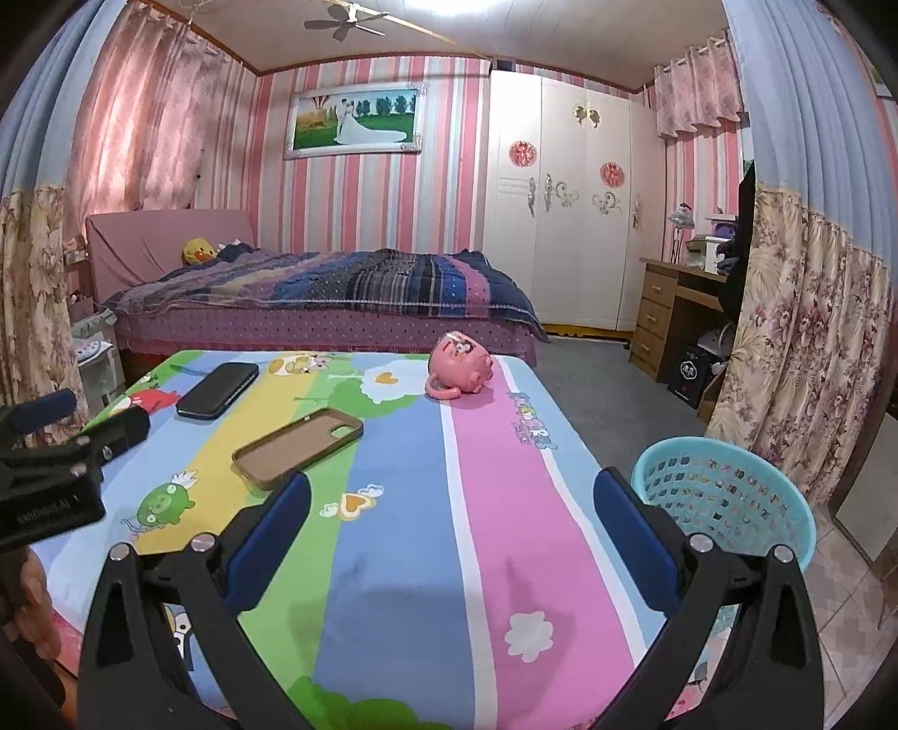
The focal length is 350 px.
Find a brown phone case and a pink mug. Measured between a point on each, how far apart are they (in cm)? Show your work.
Brown phone case: at (297, 445), depth ~ 34.8 cm
Pink mug: at (459, 366), depth ~ 47.1 cm
Difference across the image ~ 20.1 cm
Depth difference = 47.1 - 34.8 = 12.3 cm
Total distance = sqrt(difference across the image**2 + depth difference**2) = sqrt(20.1**2 + 12.3**2) = 23.6 cm
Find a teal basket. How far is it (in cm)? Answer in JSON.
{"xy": [718, 490], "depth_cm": 34.6}
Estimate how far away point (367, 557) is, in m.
0.229
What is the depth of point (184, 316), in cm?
116.4
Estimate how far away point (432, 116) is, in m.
2.535
